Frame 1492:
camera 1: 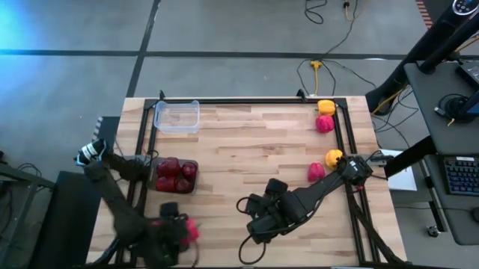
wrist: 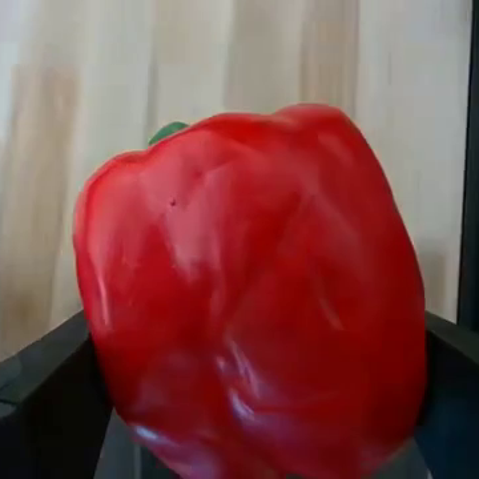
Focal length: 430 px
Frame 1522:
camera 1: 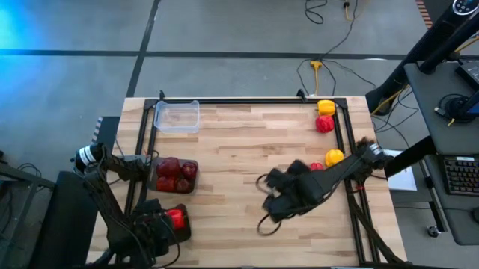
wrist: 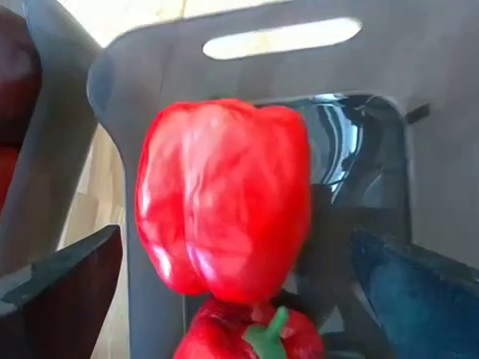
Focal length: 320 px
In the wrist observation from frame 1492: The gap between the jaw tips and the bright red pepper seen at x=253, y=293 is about 4.1 cm.
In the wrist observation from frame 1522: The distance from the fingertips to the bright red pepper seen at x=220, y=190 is 1.9 cm.
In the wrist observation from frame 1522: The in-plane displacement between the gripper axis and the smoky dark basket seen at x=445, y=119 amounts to 11.0 cm to the right and 3.0 cm up.
